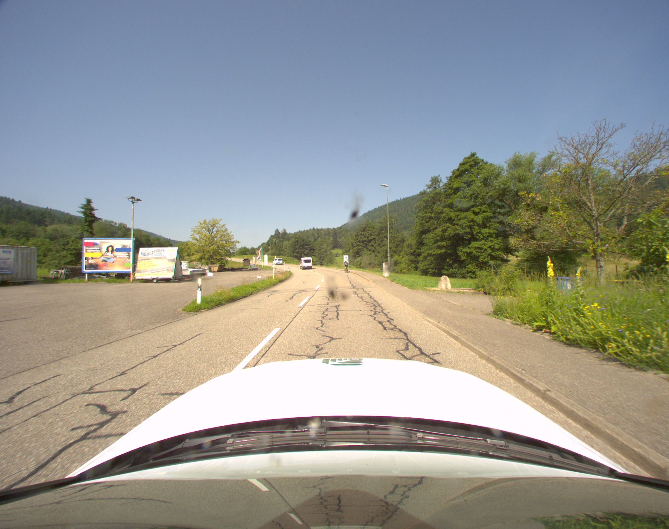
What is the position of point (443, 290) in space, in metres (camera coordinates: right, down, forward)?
(5.31, 1.38, 12.70)

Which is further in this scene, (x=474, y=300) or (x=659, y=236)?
(x=474, y=300)

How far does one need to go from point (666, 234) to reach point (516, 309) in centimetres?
354

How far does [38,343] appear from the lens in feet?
17.9

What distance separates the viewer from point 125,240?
2084 centimetres

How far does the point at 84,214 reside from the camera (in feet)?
86.1

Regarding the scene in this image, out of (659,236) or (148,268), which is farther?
(148,268)

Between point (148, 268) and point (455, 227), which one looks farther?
point (455, 227)

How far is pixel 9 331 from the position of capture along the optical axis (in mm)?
6260

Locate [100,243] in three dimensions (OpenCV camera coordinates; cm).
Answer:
(-1970, -159, 2061)

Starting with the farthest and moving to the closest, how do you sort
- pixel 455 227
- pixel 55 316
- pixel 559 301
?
1. pixel 455 227
2. pixel 55 316
3. pixel 559 301

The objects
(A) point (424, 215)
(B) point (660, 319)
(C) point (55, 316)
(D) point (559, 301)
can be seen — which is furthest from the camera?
(A) point (424, 215)

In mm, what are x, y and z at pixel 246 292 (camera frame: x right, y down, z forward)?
(-5143, 1601, 13833)

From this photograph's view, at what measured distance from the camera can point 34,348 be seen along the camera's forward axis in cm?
514

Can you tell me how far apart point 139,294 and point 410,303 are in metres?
13.6

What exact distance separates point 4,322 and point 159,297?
16.6 feet

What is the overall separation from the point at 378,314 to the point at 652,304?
4896mm

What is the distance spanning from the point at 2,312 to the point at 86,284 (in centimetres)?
1419

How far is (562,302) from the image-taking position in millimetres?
4985

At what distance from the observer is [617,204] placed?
12.4m

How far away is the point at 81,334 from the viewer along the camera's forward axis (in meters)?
6.12

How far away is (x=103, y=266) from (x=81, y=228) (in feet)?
32.7

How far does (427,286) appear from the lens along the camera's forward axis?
44.3 ft
